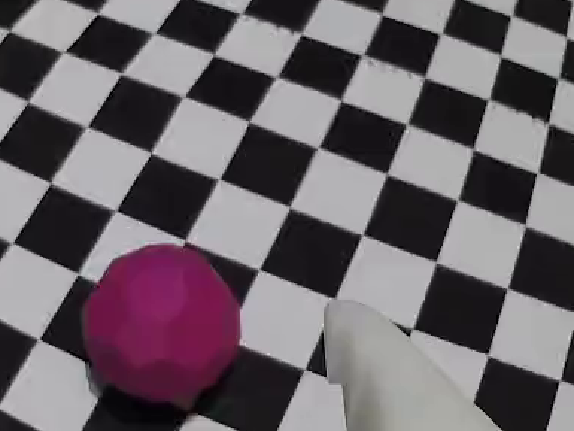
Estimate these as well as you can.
Between the ball located at [161, 322] and the checkered cloth located at [167, 58], the one that lies farther from the camera is the checkered cloth.
Side to side, the width of the ball located at [161, 322] is about 3.2 centimetres.
The vector from the ball located at [161, 322] to the checkered cloth located at [167, 58] has a length of 10.1 centimetres.
